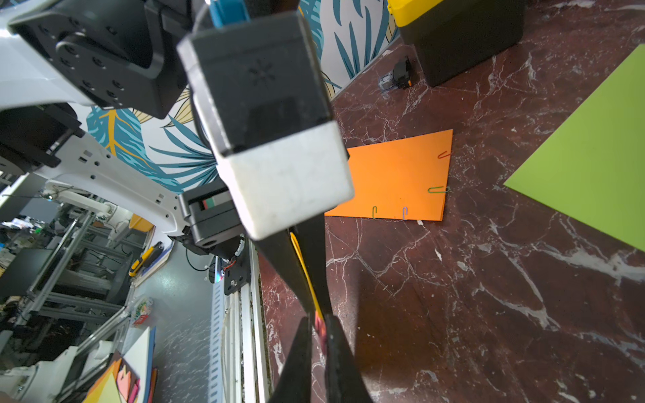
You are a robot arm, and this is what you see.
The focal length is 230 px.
[INFO] lateral and vertical end effector move to the lime green document at (583, 174): 28.4 cm to the right, 0.1 cm up
[INFO] lateral move to align with the orange document at (399, 170): 13.7 cm to the right
[INFO] the lime green document at (583, 174) forward offset from the jaw tips along the tool axis: 16.8 cm
